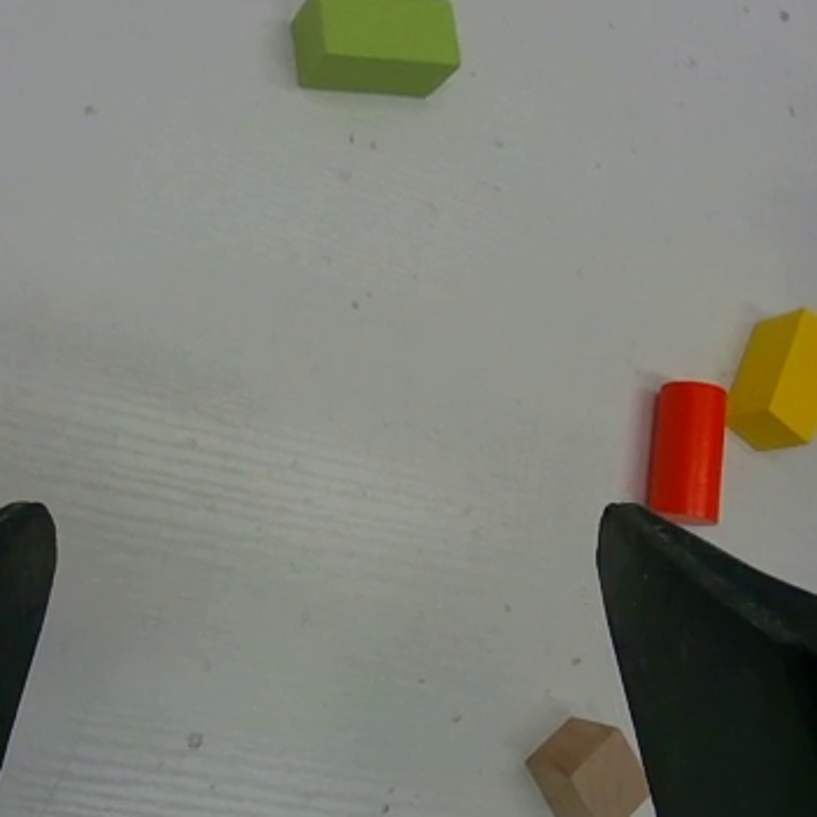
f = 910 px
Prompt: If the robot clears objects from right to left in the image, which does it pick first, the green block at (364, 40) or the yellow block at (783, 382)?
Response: the yellow block

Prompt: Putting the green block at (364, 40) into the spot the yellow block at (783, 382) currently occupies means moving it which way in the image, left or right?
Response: right

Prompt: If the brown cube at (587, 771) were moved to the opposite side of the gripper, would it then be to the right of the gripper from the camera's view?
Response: no

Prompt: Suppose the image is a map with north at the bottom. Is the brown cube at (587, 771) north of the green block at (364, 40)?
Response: yes

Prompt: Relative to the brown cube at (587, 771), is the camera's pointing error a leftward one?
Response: yes

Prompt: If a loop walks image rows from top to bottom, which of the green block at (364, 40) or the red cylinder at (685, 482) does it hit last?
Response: the red cylinder

